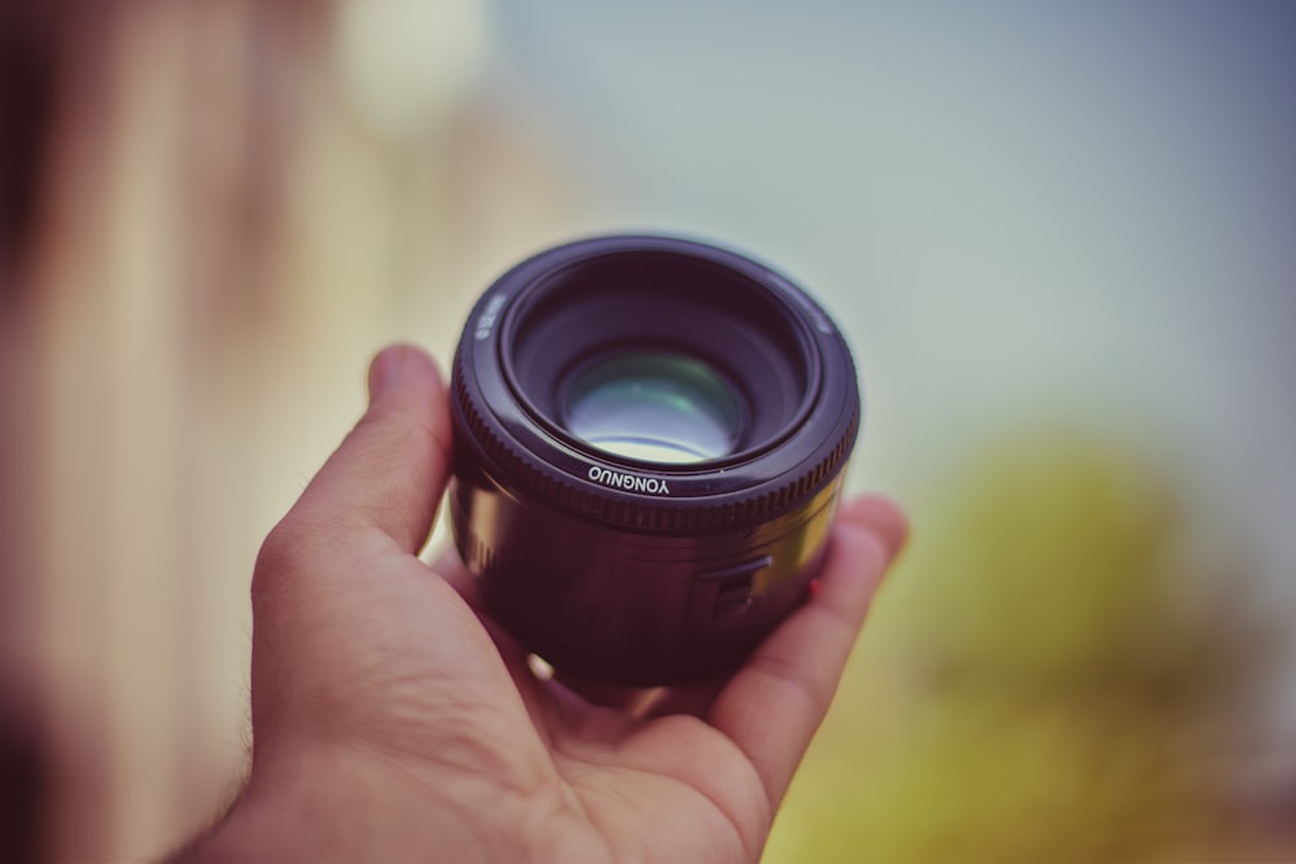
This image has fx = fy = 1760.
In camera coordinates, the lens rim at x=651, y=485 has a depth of 28.9 centimeters.
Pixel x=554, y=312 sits 33.0 centimeters from the camera.
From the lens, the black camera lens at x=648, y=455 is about 31.8 centimeters away.
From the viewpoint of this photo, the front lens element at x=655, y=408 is 33.4 centimeters away.
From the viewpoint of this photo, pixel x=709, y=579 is 29.5 centimeters away.
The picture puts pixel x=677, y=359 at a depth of 34.0 centimeters.
